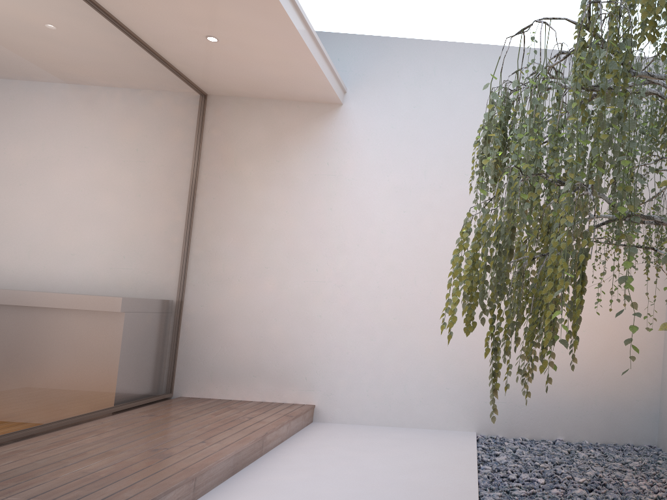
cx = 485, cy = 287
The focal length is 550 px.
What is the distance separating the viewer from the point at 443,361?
175 inches

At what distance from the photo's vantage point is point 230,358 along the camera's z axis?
14.4 feet

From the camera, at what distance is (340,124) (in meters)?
4.51

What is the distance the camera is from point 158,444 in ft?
9.58

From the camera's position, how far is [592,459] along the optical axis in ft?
12.7

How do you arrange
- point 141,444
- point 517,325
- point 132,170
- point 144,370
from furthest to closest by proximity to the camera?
point 144,370 > point 132,170 > point 141,444 > point 517,325

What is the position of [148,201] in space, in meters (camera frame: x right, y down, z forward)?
(-2.39, -0.60, 3.84)

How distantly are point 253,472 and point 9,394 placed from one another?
1.28 m

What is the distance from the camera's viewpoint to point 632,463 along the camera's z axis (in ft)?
12.5

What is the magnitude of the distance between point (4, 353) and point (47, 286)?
0.42 m

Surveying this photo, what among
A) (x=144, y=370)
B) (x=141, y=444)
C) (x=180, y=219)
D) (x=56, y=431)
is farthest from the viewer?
(x=180, y=219)

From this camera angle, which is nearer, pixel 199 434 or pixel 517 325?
pixel 517 325

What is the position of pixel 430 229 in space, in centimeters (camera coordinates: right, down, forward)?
(-47, -47, 449)

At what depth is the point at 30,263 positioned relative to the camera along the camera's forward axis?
2874 millimetres

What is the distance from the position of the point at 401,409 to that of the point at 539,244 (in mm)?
2587

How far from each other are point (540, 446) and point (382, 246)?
2039 mm

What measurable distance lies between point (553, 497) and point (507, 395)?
148 centimetres

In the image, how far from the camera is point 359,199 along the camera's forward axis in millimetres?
4485

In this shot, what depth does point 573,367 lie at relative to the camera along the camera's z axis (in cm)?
179

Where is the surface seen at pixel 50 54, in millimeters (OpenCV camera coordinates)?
(-2326, -1226, 2884)

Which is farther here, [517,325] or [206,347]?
[206,347]

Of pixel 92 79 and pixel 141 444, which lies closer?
pixel 141 444

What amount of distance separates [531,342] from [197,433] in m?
2.38
